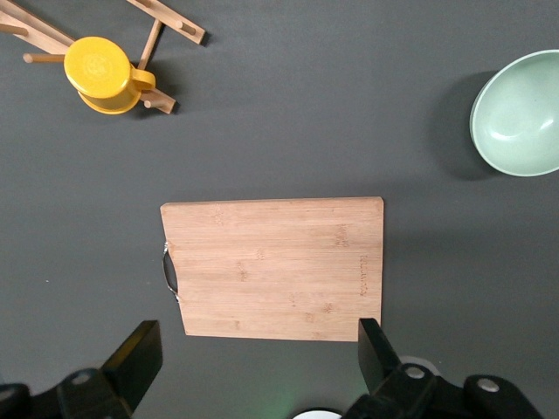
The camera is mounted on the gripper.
What forward distance along the approach axis separates the fingertips from the cutting board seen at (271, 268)? Use cm. approx. 35.5 cm
